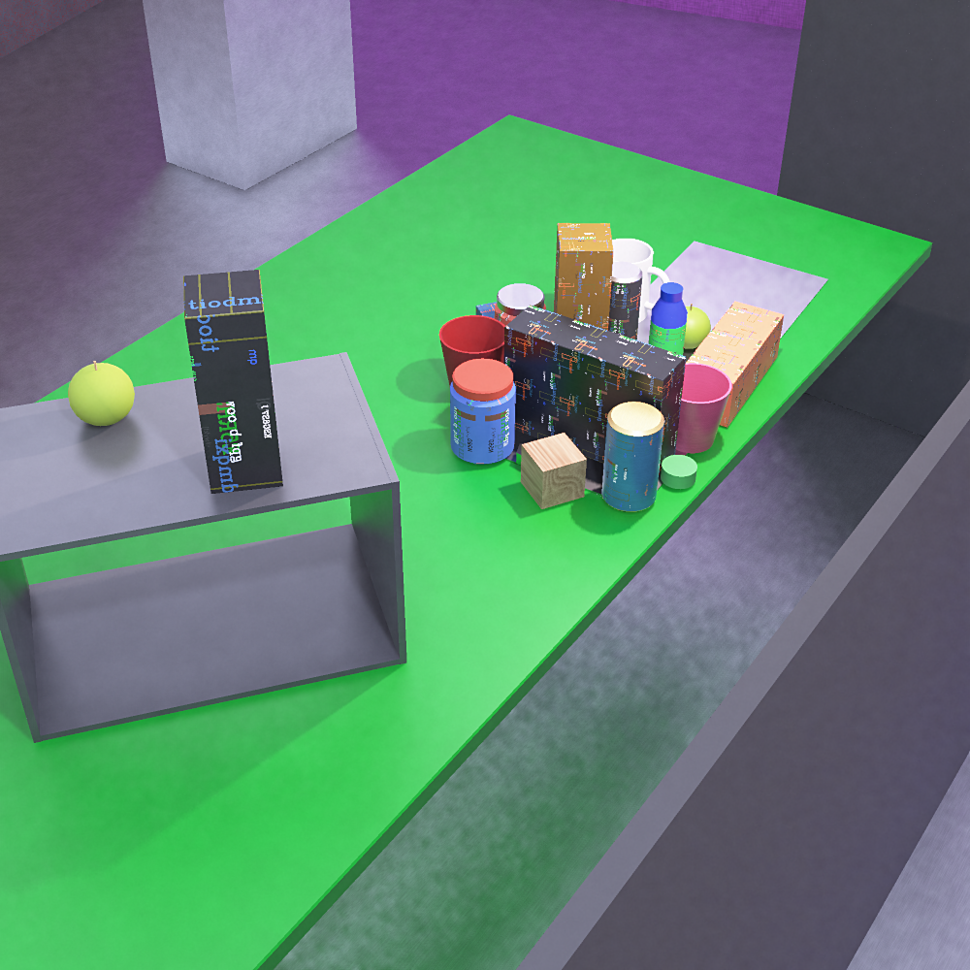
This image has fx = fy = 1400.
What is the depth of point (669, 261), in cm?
215.9
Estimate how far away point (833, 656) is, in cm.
104.5
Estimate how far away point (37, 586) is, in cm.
157.4
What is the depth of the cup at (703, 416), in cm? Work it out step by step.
Actual span ≈ 11.0 cm
Edge pixels: (699, 452), (709, 366)
Span in pixels = √((709 − 699)² + (452 − 366)²) = 87 px
Distance = focal length × actual span / span in pixels = 1400 × 11.0 / 87 = 177.0 cm
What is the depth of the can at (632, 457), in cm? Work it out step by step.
Actual span ≈ 13.4 cm
Edge pixels: (628, 511), (637, 401)
Span in pixels = √((637 − 628)² + (511 − 401)²) = 110 px
Distance = focal length × actual span / span in pixels = 1400 × 13.4 / 110 = 170.5 cm
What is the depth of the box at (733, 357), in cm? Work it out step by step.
Actual span ≈ 9.6 cm
Edge pixels: (706, 338), (762, 377)
Span in pixels = √((762 − 706)² + (377 − 338)²) = 68 px
Distance = focal length × actual span / span in pixels = 1400 × 9.6 / 68 = 197.6 cm
